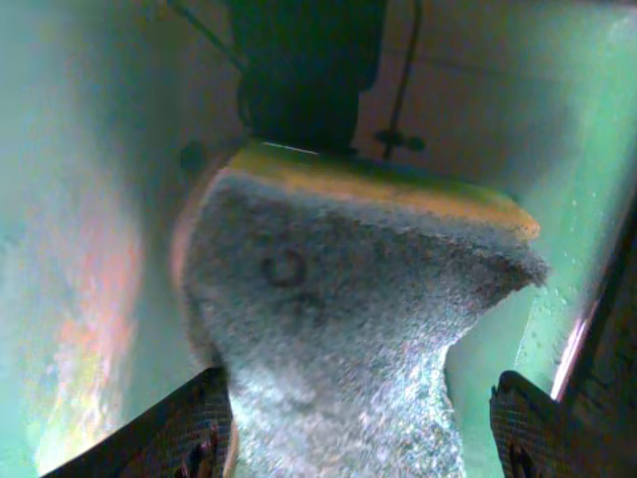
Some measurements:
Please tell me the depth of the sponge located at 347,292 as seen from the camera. 0.077 m.
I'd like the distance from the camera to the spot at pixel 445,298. 0.078 m.
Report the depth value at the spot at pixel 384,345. 0.084 m.
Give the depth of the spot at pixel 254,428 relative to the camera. 0.099 m.
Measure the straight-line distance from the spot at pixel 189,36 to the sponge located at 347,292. 0.061 m.
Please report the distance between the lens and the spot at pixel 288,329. 0.083 m.
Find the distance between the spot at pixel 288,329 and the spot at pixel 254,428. 0.032 m.
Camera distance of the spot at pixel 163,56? 0.091 m.
